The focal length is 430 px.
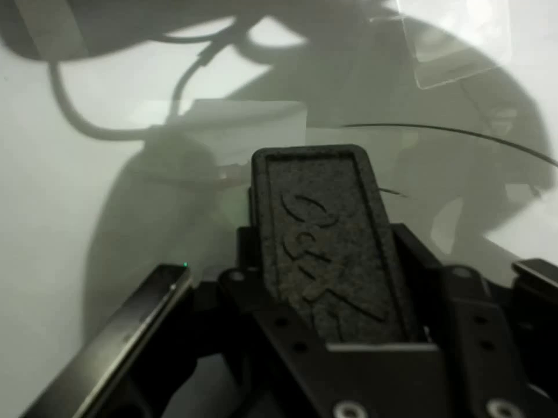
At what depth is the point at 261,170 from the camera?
174mm

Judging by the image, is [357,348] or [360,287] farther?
[360,287]

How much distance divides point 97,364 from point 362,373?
0.054 meters

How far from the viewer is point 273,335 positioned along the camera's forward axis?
90 mm

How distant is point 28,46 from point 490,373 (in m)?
0.415

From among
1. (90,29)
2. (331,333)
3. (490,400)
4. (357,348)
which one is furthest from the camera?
(90,29)

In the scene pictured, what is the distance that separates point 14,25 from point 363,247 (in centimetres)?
39.9

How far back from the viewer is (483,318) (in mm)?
99

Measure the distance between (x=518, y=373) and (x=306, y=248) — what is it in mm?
83

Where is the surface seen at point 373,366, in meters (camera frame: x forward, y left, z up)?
(0.091, -0.020, -0.033)

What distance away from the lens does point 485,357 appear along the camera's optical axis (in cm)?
8.5

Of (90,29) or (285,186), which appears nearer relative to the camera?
(285,186)

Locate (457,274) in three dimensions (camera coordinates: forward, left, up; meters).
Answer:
(0.127, -0.051, -0.019)

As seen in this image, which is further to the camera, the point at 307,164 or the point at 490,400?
the point at 307,164

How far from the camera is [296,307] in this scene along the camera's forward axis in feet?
0.463

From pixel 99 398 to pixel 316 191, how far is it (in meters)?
0.115

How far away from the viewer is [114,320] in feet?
0.327

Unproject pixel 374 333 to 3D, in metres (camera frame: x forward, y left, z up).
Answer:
(0.135, -0.030, -0.039)

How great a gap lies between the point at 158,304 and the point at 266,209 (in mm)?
67

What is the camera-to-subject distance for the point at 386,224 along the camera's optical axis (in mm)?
161

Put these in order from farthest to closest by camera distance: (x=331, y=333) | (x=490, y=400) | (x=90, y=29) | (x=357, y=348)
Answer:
(x=90, y=29) > (x=331, y=333) > (x=357, y=348) > (x=490, y=400)

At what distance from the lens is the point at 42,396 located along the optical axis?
0.252ft

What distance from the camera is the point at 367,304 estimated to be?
141mm
